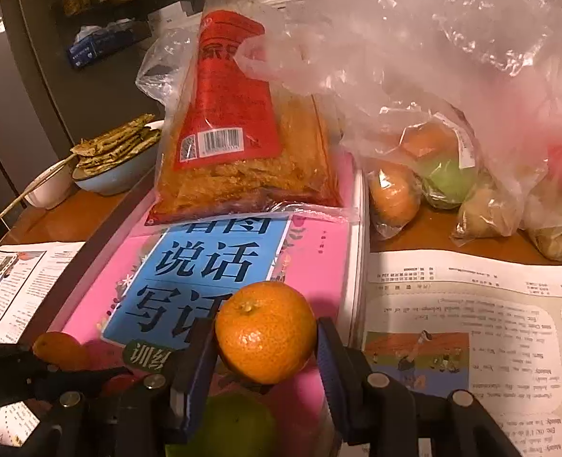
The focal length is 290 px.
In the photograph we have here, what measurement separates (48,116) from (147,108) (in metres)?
0.543

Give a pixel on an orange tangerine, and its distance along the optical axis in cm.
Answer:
(266, 331), 9.7 cm

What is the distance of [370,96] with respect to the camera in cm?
18.0

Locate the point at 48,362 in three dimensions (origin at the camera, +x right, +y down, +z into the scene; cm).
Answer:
(-12.6, 7.0, 10.8)

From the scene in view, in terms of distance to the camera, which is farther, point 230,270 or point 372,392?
point 230,270

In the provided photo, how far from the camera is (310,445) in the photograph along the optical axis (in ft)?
0.330

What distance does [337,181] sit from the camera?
0.760 feet

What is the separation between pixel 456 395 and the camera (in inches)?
2.47

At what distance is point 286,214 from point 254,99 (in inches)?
4.04

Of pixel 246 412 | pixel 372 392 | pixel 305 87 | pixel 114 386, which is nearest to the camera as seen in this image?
pixel 372 392

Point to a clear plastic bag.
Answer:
(461, 83)

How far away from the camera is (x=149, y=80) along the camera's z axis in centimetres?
35.7

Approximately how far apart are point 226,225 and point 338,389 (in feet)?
0.611

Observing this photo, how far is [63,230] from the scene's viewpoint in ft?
1.106

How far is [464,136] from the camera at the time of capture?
17.0cm

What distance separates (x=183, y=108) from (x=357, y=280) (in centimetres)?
22.9

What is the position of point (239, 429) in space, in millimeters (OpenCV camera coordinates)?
(-14, 73, 87)

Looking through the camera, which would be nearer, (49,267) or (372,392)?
(372,392)

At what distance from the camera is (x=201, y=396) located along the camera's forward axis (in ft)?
0.258
